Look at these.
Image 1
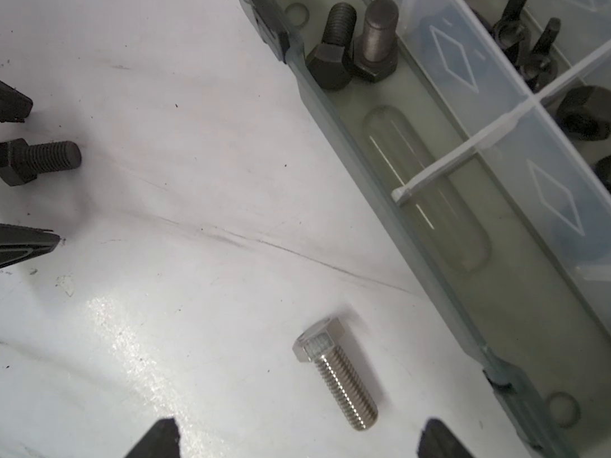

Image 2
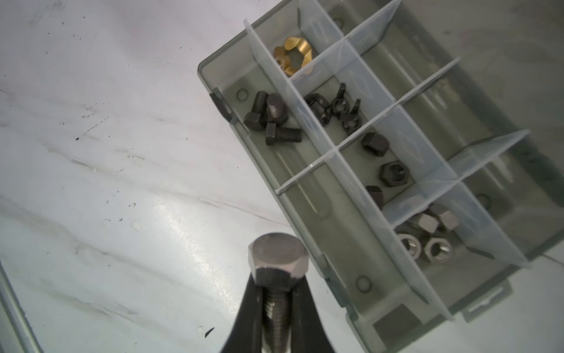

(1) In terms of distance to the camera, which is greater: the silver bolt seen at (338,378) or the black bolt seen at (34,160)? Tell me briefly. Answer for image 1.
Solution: It's the black bolt.
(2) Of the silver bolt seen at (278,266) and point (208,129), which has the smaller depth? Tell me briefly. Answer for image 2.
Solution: The silver bolt seen at (278,266) is in front.
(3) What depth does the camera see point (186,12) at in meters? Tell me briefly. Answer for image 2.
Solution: Roughly 0.274 m.
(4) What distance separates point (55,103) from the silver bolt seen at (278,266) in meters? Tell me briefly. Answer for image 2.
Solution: About 0.402 m.
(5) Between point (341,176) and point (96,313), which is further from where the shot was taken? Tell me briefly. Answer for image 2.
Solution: Point (96,313).
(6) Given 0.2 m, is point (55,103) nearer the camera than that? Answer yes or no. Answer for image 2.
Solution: no
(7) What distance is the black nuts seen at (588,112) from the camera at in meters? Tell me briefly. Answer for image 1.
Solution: About 0.181 m.
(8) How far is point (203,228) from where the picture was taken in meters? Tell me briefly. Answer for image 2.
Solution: Close to 0.233 m.
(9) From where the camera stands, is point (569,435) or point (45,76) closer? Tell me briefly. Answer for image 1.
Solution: Point (569,435) is in front.
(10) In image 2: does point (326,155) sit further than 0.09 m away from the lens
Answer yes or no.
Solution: yes
